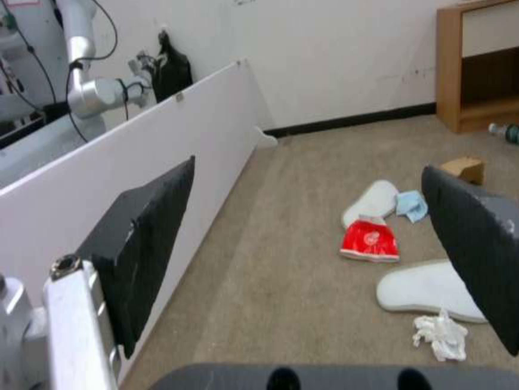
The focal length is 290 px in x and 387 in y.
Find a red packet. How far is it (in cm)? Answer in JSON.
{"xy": [368, 241], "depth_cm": 85.5}
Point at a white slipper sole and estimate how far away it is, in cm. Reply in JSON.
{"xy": [430, 286], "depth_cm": 68.1}
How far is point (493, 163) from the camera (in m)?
1.122
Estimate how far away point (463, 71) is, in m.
1.540
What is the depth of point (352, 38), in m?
1.651
